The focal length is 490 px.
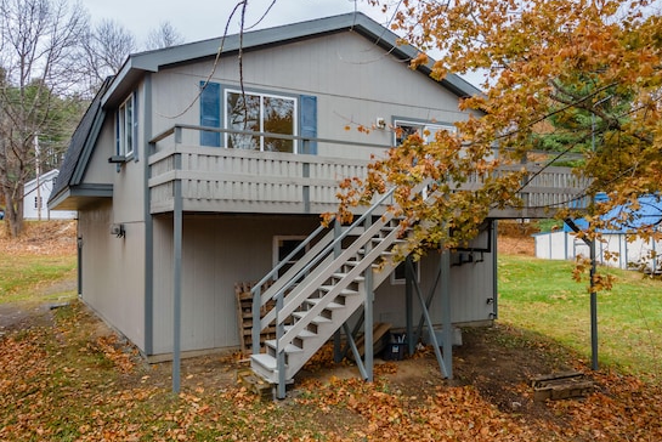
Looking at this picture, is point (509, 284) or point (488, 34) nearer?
point (488, 34)

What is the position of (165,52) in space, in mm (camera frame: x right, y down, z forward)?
(-2866, -2924, 8461)

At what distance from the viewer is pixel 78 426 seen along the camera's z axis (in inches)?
240

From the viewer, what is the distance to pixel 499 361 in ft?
30.0

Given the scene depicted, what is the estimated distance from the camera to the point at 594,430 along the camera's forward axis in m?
6.43

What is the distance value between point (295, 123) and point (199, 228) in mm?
2842

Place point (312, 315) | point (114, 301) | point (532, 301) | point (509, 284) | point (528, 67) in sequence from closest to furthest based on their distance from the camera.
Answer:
point (528, 67)
point (312, 315)
point (114, 301)
point (532, 301)
point (509, 284)

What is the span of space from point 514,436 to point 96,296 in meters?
11.4

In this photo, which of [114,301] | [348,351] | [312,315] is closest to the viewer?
[312,315]

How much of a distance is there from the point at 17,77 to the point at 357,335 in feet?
78.5

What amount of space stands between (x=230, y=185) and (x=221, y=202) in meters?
0.30

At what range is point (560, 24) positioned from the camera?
6.75 m

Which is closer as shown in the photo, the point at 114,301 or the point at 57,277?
the point at 114,301

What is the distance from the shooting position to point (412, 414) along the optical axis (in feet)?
21.4

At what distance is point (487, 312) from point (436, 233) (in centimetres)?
663

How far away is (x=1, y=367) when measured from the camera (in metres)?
8.60

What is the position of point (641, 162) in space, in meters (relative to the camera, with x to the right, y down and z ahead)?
(3.84, -0.73, 5.91)

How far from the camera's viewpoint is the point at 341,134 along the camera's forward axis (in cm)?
1031

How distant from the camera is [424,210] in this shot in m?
6.27

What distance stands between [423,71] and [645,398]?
7.80 meters

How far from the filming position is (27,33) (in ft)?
72.5

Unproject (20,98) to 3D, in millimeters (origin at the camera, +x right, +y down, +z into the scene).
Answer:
(-15948, -6271, 25163)
